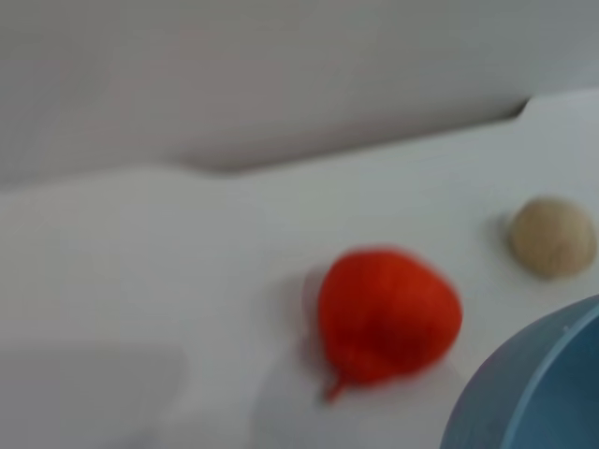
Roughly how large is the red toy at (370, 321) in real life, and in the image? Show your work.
Real span ≈ 8.1 cm
Opposite edges: (319, 328), (461, 311)
Span in the image = sqrt((461 - 319)^2 + (328 - 311)^2) = 143 px
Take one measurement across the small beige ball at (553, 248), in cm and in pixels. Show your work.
Real span ≈ 5.8 cm
Opposite edges: (553, 197), (553, 277)
Span in the image = 277 - 197 = 80 px
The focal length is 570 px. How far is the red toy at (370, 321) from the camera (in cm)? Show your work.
Distance from the camera = focal length * real span / span in the image = 570 * 8.1 / 143 = 32.3 cm
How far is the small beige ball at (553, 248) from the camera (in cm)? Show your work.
Distance from the camera = focal length * real span / span in the image = 570 * 5.8 / 80 = 41.3 cm
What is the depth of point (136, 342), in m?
0.32
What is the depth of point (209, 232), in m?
0.38
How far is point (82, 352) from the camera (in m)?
0.31
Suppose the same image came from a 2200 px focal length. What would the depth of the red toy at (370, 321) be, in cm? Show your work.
Distance from the camera = focal length * real span / span in the image = 2200 * 8.1 / 143 = 124.6 cm
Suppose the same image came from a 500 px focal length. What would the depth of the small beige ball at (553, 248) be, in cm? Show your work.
Distance from the camera = focal length * real span / span in the image = 500 * 5.8 / 80 = 36.2 cm
